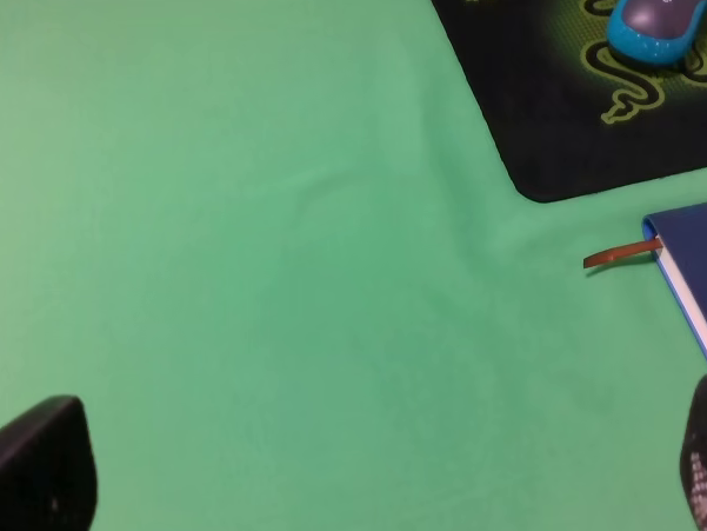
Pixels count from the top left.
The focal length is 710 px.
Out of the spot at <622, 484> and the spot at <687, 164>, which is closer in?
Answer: the spot at <622, 484>
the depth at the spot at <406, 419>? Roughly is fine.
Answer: about 36 cm
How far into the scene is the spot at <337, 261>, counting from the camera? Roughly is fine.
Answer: about 41 cm
